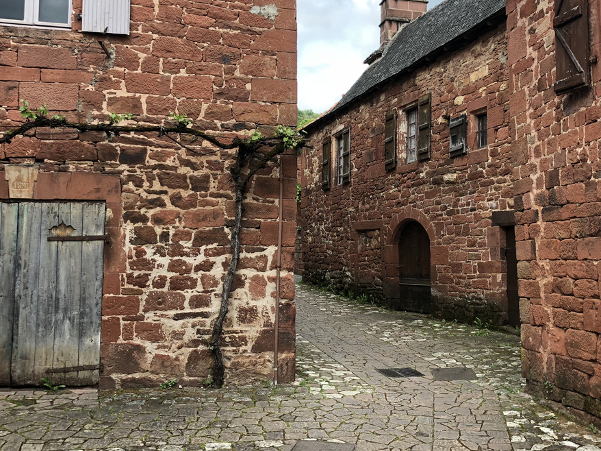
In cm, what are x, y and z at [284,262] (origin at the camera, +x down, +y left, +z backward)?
(39, 17, -639)

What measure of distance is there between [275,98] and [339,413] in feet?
10.8

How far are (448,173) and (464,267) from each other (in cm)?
184

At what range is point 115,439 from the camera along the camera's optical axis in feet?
15.3

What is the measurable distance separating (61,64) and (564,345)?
557 cm

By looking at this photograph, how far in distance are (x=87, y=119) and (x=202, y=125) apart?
3.75 feet

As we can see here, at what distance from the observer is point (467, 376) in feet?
22.5

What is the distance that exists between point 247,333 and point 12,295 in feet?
7.62

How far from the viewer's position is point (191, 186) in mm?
6208

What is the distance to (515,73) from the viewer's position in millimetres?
6330

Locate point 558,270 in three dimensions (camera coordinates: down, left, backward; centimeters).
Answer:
(42, -243, -551)

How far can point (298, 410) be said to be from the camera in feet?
18.0

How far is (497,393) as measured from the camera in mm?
6109

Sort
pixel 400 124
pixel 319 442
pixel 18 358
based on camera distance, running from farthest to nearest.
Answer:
pixel 400 124, pixel 18 358, pixel 319 442

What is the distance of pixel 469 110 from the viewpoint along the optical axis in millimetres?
10767

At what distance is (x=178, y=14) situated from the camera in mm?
6258

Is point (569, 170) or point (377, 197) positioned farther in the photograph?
point (377, 197)

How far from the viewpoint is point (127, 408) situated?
547cm

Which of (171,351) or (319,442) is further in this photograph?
(171,351)

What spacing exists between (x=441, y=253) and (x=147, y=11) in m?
7.55

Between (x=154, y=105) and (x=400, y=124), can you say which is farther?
(x=400, y=124)

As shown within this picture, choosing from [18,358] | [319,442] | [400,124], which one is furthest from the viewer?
[400,124]

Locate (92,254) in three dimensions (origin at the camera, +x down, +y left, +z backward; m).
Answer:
(0.29, 2.09, -6.08)
